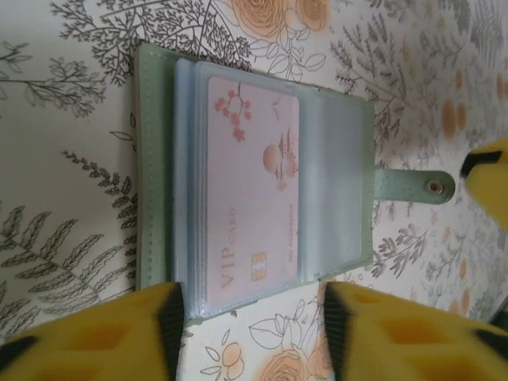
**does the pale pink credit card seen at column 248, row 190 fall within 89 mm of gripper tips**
yep

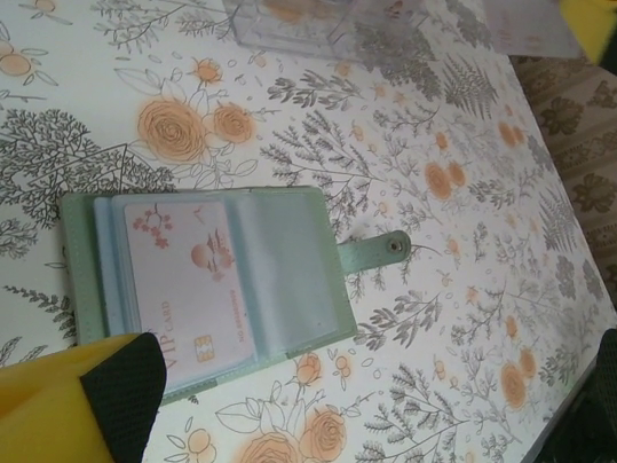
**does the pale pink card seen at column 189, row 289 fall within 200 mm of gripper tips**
yep

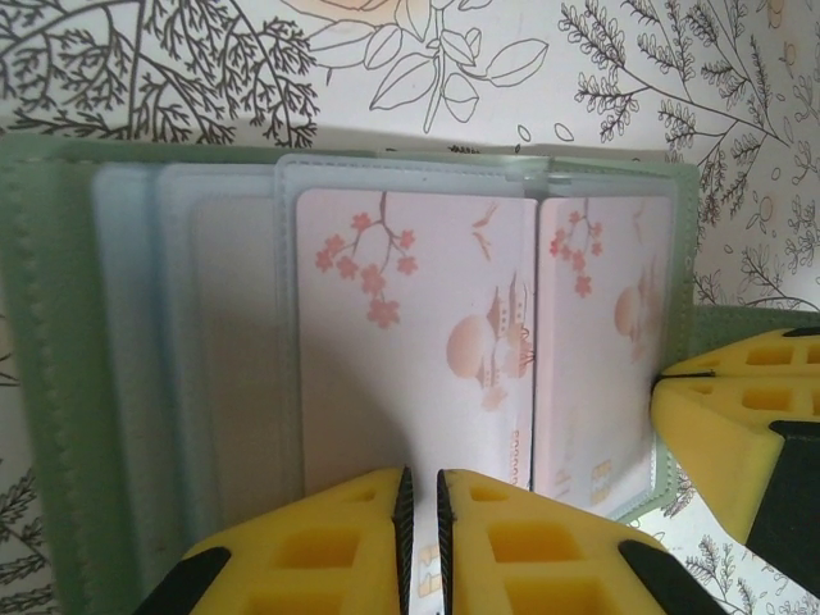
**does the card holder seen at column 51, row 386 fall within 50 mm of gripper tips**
nope

